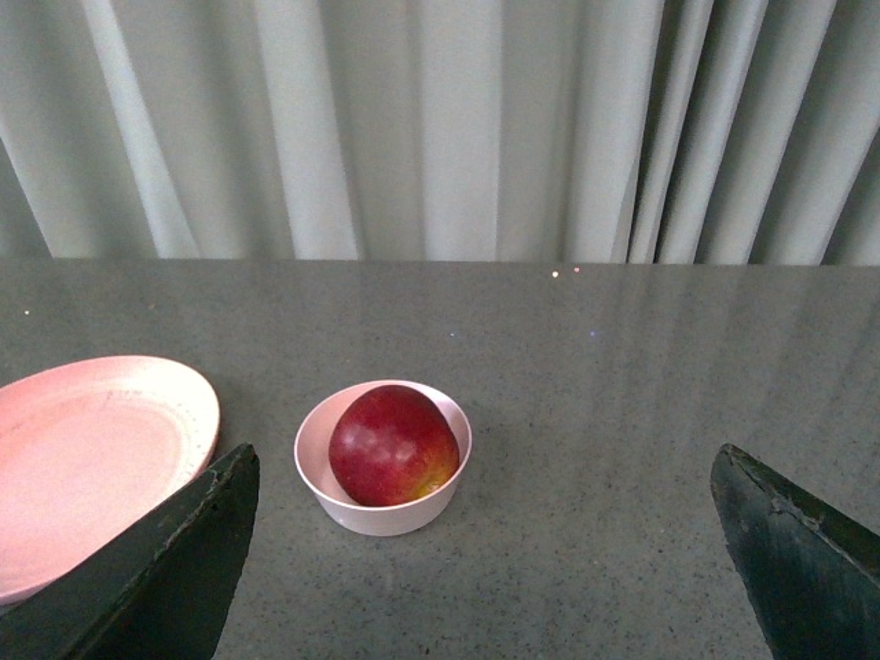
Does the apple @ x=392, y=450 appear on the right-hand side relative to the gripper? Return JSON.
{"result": false}
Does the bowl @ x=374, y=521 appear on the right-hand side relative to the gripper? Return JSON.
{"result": false}
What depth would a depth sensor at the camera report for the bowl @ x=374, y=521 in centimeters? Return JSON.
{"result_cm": 35.1}
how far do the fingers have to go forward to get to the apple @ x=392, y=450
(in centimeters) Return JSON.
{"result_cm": 18.6}
